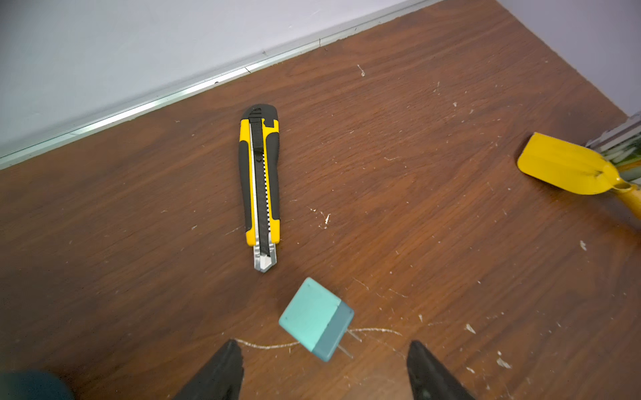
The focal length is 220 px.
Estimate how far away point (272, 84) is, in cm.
27.7
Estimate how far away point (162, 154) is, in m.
0.23
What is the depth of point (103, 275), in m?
0.19
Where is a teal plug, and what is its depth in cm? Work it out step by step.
Location: (312, 317)
Edge pixels: (291, 300), (342, 337)
Size in the image = √((342 − 291)² + (337 − 300)²) = 63 px
True size ≈ 4.5 cm
Distance = focal length × true size ÷ size in the image = 220 × 4.5 ÷ 63 = 15.7 cm
